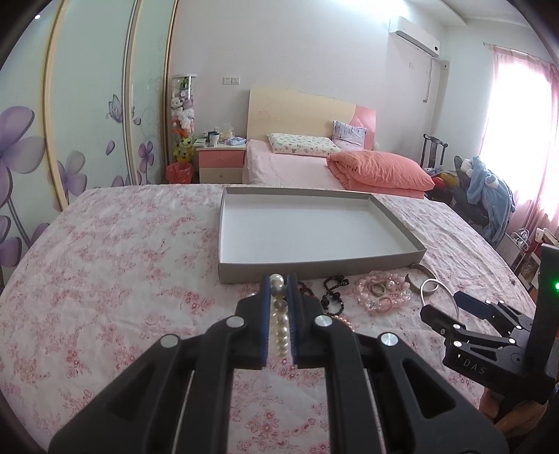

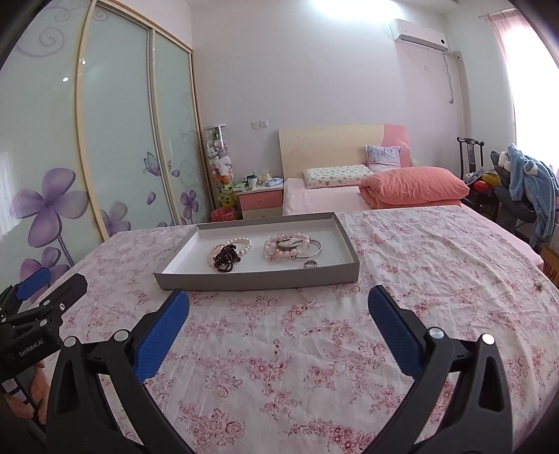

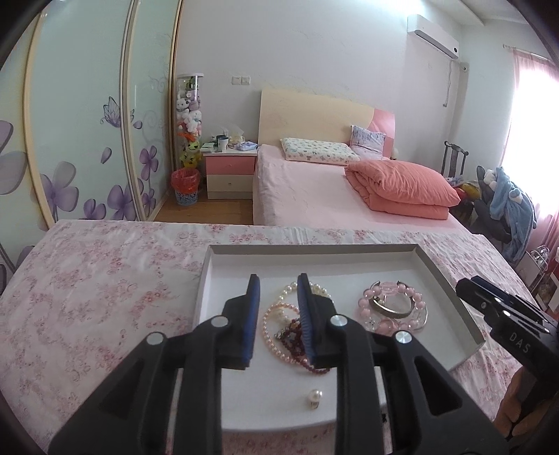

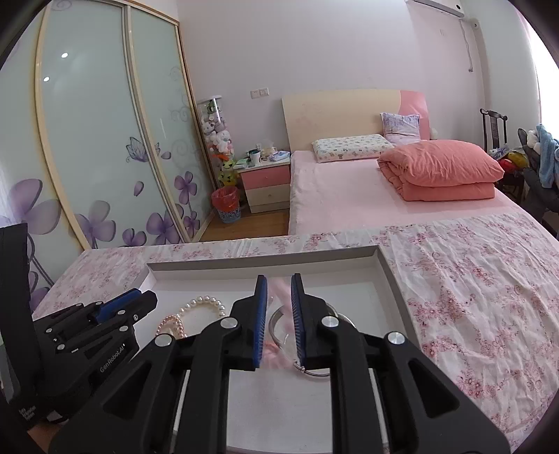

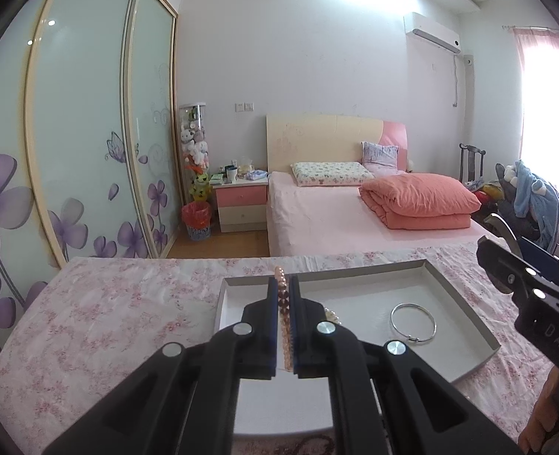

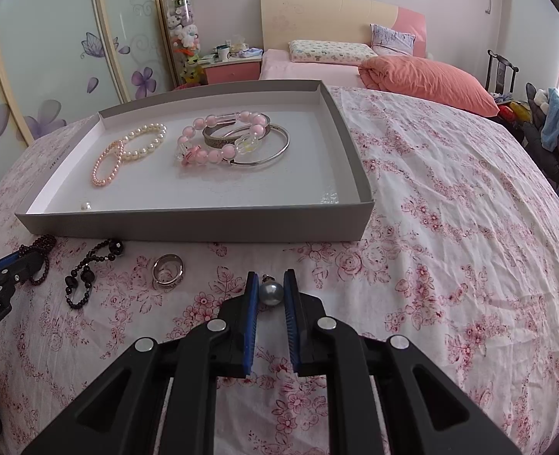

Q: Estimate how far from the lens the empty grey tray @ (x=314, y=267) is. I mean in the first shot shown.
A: Estimated at 255 millimetres.
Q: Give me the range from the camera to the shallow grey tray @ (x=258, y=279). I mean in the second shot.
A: Somewhere near 294 millimetres.
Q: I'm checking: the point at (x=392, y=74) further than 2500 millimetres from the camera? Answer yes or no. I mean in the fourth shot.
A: No
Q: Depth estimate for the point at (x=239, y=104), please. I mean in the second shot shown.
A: Approximately 2072 millimetres.
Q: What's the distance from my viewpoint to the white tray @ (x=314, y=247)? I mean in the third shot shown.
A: 279 millimetres from the camera.
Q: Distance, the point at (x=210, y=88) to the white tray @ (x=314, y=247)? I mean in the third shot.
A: I get 2040 millimetres.
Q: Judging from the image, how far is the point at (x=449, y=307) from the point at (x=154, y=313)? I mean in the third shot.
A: That's roughly 381 millimetres.
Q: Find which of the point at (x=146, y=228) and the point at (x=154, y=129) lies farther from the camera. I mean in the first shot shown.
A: The farther one is the point at (x=154, y=129).
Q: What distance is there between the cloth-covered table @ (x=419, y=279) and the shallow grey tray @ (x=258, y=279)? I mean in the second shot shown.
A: Just about 239 millimetres.
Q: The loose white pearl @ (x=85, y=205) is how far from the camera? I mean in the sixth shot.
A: About 155 millimetres from the camera.
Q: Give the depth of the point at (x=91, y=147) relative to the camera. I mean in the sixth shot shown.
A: Its depth is about 240 millimetres.
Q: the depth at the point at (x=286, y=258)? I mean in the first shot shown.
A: About 300 millimetres from the camera.
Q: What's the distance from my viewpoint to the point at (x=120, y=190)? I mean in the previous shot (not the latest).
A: Around 1099 millimetres.
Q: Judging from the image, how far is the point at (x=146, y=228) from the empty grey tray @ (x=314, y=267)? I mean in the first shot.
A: Best guess: 277 millimetres.
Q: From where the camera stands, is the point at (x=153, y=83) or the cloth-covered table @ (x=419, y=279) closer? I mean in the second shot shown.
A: I'd say the cloth-covered table @ (x=419, y=279).
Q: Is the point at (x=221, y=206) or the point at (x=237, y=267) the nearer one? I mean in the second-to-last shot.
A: Should be the point at (x=237, y=267).
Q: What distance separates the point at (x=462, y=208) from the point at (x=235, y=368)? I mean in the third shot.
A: approx 2503 millimetres
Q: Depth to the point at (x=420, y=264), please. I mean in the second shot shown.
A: 295 millimetres.
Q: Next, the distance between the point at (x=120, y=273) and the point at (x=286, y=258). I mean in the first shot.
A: About 238 millimetres.
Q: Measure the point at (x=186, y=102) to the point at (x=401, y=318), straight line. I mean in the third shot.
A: 2017 millimetres
